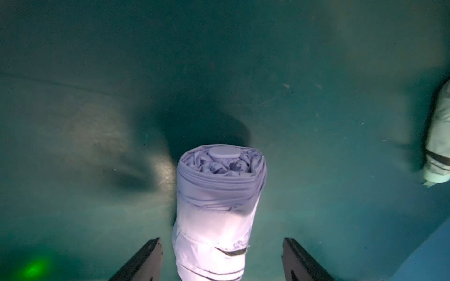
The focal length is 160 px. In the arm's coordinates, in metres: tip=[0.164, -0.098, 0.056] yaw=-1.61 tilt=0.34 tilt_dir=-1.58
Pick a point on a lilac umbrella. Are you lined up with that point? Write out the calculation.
Lilac umbrella: at (217, 206)
Going straight down, the gripper lands at: (220, 232)
Offset right in the picture: about -0.002 m
Offset up in the picture: about 0.018 m
Picture right, in the arm's axes = (cos(yaw), sin(yaw)) = (cos(-1.61), sin(-1.61)) = (-0.039, -0.999)
Picture up, in the arm's axes = (-sin(yaw), cos(yaw)) = (0.999, -0.039)
Move = offset right * picture right + offset up * picture up = -0.002 * (-0.039, -0.999) + 0.018 * (0.999, -0.039) = (0.018, 0.001) m
New position = tip + move = (0.164, -0.098) + (0.018, 0.001) = (0.182, -0.097) m
Length of the move = sqrt(0.018^2 + 0.001^2) = 0.018 m
Lined up (within 0.02 m)? 0.018 < 0.02, so yes
